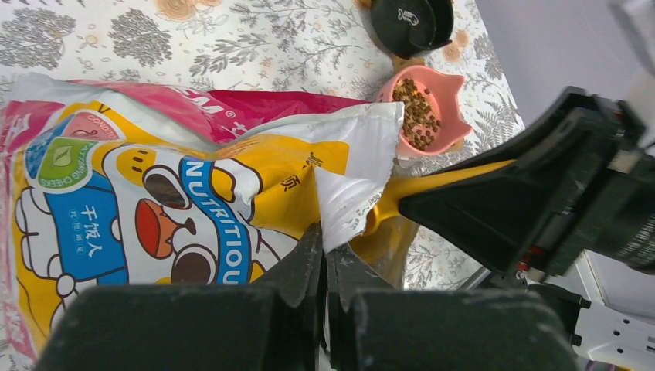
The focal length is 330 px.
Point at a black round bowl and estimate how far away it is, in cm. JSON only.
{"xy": [412, 22], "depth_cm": 49.6}
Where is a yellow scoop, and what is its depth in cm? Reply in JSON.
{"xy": [403, 187], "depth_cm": 23.8}
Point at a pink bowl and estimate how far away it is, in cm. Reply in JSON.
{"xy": [444, 84], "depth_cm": 48.2}
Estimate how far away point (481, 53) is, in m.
0.600
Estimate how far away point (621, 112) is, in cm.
16.7
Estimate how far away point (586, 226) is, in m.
0.164
